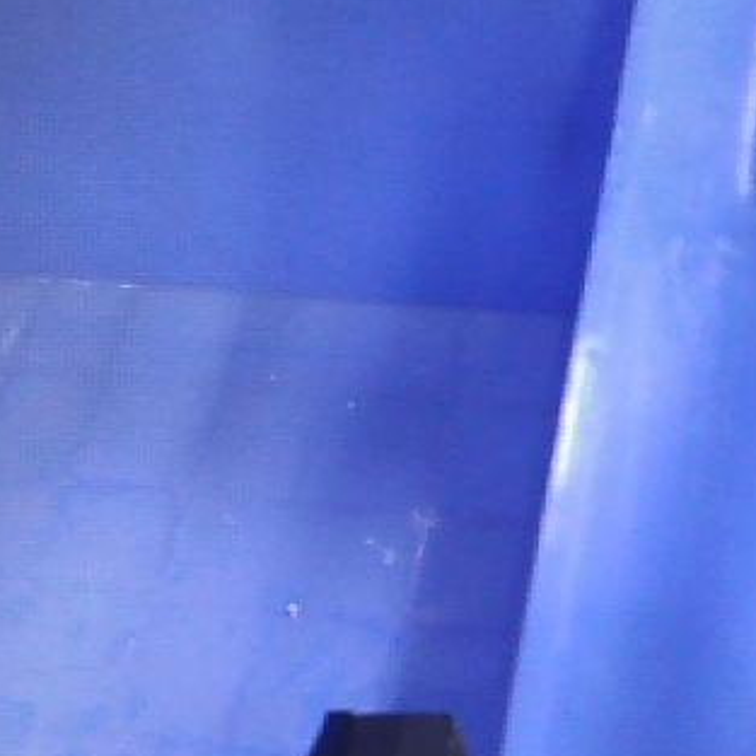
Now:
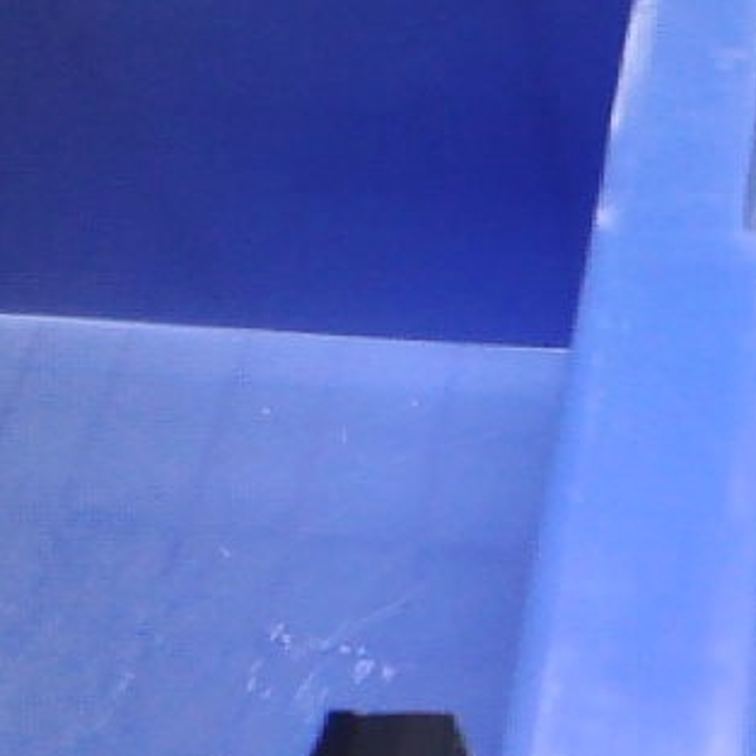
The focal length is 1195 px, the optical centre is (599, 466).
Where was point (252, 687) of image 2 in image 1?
[250, 661]
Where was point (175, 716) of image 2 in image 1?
[172, 690]
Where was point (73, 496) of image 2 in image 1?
[71, 471]
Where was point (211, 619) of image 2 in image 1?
[209, 594]
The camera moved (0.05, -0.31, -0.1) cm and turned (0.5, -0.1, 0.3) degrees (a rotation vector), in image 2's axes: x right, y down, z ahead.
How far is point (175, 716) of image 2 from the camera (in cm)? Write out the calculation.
Match in image 1: (172, 690)
Lens distortion: small
Corrected for the turn = (172, 690) rotated by (-0.5, 0.1, -0.3) degrees = (175, 703)
Shift in y = 703 − 716 = -13 px
Pixels from centre = 703 − 466 = 237 px
Depth = (focal length × move down − pixels from centre × move ahead) / shift = (1195 × (-0.31) − 237 × (-0.1)) / (-13) = (-370.45 − (-23.7)) / (-13) = -346.75 / (-13) = 26.7 cm
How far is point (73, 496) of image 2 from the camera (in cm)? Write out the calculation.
Match in image 1: (71, 471)
Lens distortion: small
Corrected for the turn = (71, 471) rotated by (-0.5, 0.1, -0.3) degrees = (74, 484)
Shift in y = 484 − 496 = -12 px
Pixels from centre = 484 − 466 = 18 px
Depth = (focal length × move down − pixels from centre × move ahead) / shift = (1195 × (-0.31) − 18 × (-0.1)) / (-12) = (-370.45 − (-1.8)) / (-12) = -368.65 / (-12) = 30.7 cm
